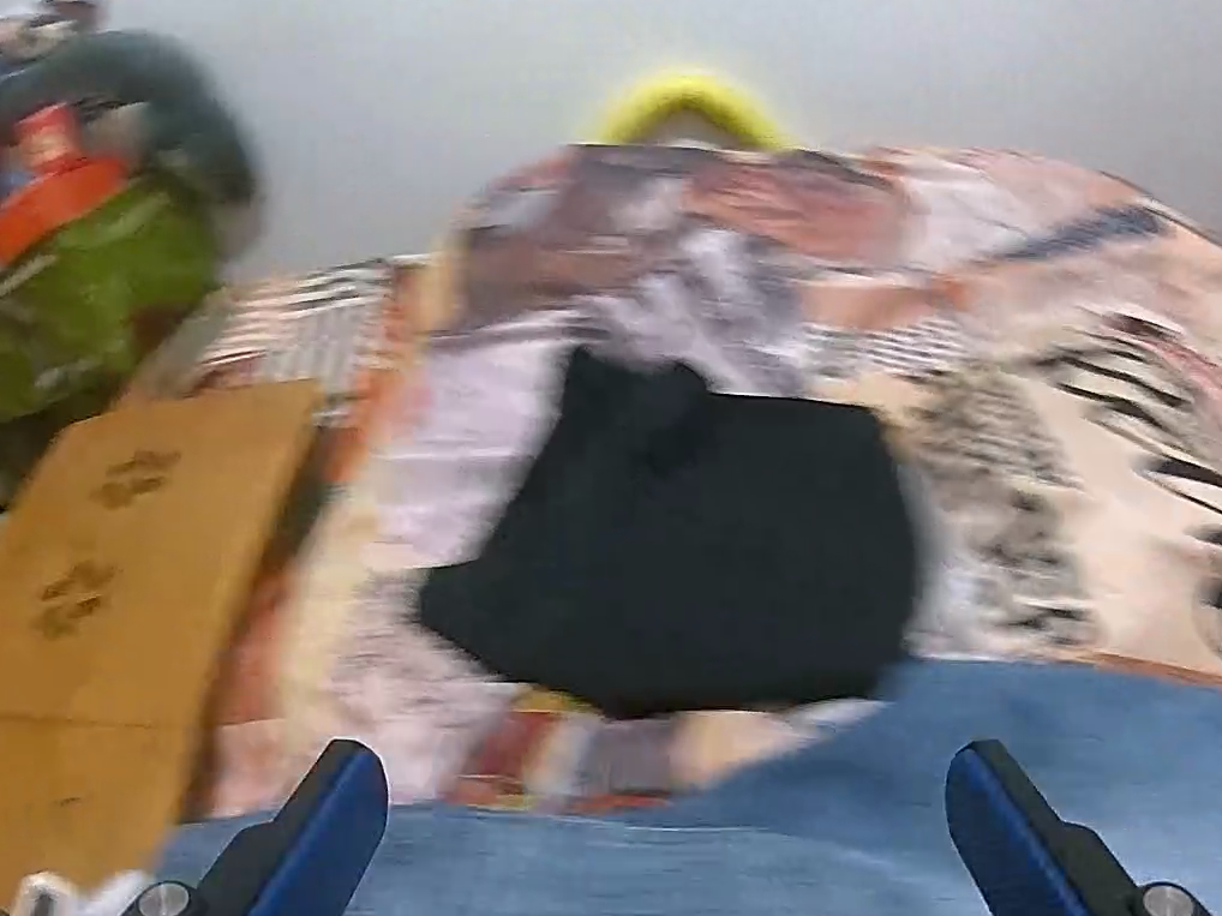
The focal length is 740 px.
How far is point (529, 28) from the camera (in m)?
1.078
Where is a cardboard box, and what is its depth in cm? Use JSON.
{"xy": [52, 740], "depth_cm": 33.9}
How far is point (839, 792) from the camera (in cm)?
24.2
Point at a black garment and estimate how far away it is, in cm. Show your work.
Location: (686, 550)
Edges: (507, 506), (911, 604)
Apparent size = √((911 − 507)² + (604 − 506)²) = 416 px
Physical size ≈ 22.8 cm
Distance from the camera = focal length × physical size / apparent size = 740 × 22.8 / 416 = 40.6 cm
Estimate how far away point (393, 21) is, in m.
1.030
